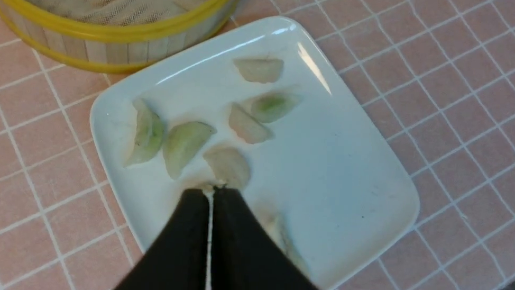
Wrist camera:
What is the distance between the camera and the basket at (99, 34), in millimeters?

383 mm

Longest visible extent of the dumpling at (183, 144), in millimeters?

47 mm

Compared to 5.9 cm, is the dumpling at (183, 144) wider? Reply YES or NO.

NO

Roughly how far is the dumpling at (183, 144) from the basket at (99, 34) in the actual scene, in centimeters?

11.6 cm

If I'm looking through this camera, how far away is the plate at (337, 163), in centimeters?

43.9 cm

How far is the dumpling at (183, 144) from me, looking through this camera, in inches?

16.1 in

